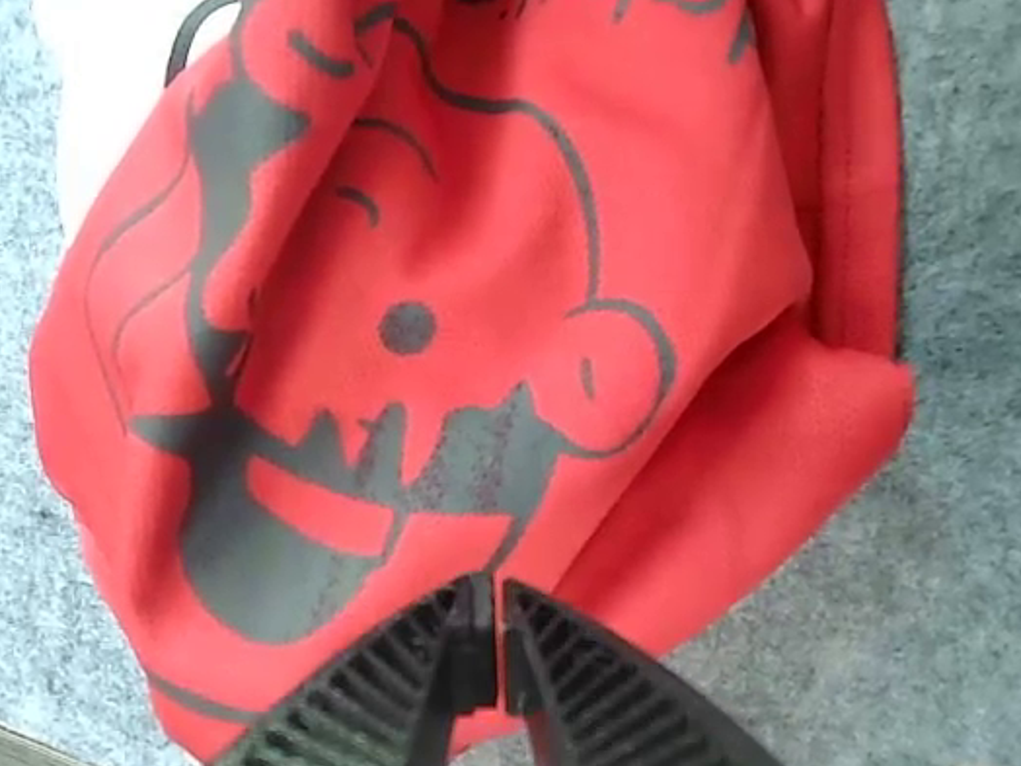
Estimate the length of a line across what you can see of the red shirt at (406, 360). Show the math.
Physical span ≈ 19.3 cm
Edge pixels: (32, 378), (894, 337)
Span in pixels = sqrt((894 - 32)^2 + (378 - 337)^2) = 863 px
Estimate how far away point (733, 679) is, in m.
0.224
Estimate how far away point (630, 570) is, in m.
0.165
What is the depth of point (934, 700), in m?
0.208
